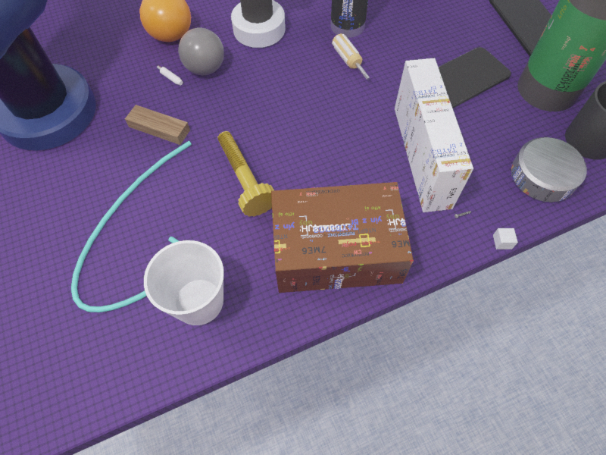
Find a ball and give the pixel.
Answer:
(201, 51)

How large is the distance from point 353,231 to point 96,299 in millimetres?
314

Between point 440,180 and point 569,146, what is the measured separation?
0.206 meters

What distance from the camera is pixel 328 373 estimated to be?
141.6 cm

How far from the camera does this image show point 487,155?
2.178 ft

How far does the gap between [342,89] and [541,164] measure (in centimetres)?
29.9

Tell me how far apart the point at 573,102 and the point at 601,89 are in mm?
66

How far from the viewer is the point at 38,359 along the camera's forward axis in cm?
53.7

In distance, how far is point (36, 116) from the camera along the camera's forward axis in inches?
25.74

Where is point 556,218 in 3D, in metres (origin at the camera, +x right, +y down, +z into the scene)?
(0.325, -0.012, 0.616)

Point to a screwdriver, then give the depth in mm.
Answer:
[348, 53], 728 mm

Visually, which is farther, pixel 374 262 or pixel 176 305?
pixel 176 305

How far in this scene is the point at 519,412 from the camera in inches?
53.57

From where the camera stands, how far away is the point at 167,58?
0.760m

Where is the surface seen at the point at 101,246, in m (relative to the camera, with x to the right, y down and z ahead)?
(-0.254, 0.023, 0.603)

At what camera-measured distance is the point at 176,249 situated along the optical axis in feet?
1.708

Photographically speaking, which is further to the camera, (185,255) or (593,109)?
(593,109)

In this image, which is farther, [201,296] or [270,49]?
[270,49]

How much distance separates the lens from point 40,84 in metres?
0.624
